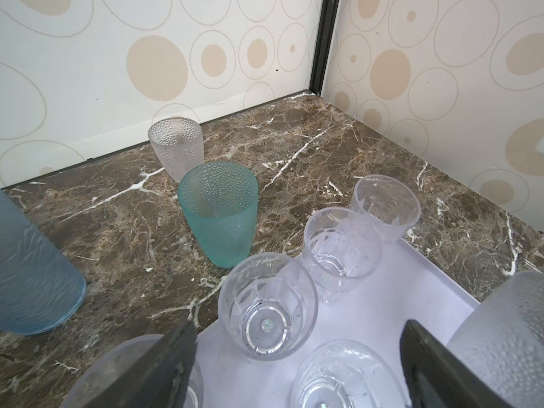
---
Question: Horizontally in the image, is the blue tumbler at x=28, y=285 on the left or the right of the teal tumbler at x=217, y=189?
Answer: Left.

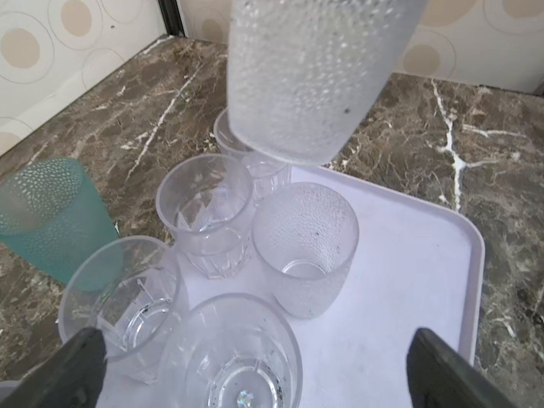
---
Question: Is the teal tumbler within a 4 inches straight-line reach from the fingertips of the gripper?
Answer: No.

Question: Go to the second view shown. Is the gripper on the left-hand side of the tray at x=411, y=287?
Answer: Yes.

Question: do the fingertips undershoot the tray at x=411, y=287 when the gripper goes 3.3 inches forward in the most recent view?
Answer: Yes.

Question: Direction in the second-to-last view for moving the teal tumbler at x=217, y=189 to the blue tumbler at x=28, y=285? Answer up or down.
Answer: Down.

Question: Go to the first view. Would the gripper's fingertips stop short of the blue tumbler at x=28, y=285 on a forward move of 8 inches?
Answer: No.

